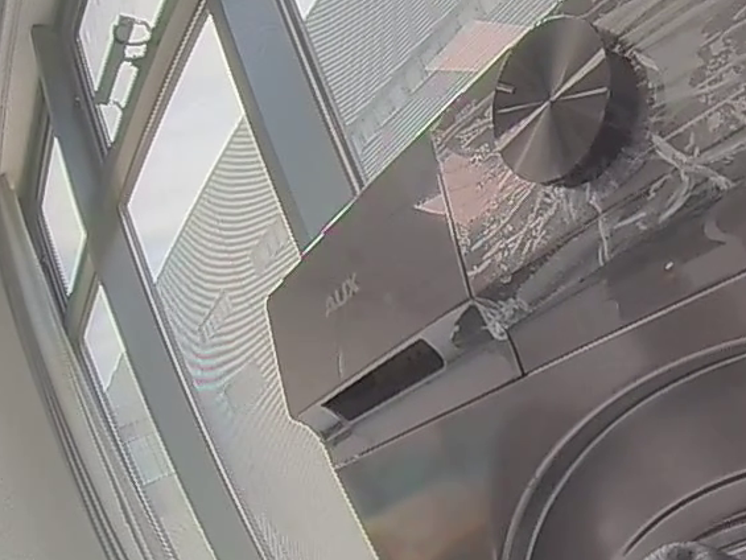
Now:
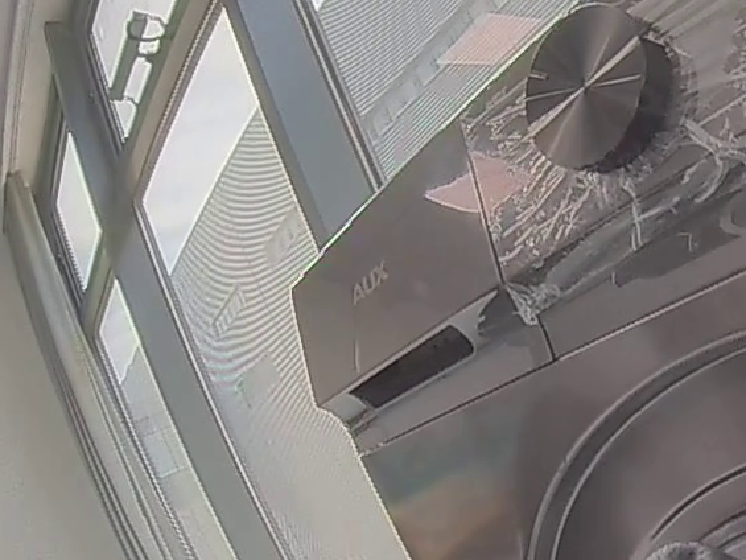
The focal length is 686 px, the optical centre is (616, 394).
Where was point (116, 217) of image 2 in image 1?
[101, 222]
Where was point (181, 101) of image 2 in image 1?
[167, 105]
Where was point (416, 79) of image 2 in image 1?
[404, 86]
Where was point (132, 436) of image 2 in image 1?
[116, 442]
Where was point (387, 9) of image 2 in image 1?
[375, 16]
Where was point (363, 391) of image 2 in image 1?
[336, 404]
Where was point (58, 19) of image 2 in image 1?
[45, 22]
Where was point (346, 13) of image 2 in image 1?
[333, 20]
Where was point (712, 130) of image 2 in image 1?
[677, 144]
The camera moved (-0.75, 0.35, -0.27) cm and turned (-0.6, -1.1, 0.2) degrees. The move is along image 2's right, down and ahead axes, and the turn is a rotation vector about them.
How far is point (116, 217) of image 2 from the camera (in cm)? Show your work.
Same point in image 1: (101, 222)
Lens distortion: too large to triangulate
Depth ~ 229.2 cm
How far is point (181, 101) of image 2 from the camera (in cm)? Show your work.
Same point in image 1: (167, 105)
Lens distortion: too large to triangulate
Depth ~ 185.4 cm
